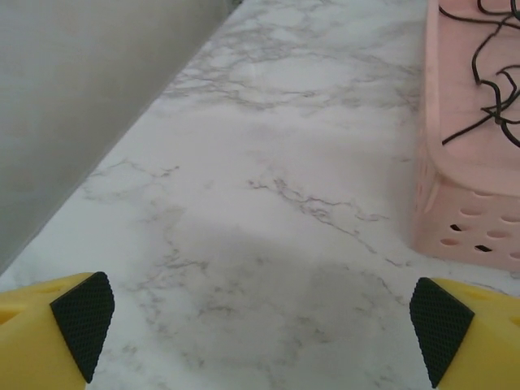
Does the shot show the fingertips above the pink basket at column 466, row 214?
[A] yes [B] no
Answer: [B]
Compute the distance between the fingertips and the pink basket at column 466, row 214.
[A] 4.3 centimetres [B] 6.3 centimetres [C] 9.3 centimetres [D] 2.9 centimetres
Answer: [C]
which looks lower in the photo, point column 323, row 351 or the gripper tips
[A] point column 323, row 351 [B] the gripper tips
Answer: [A]
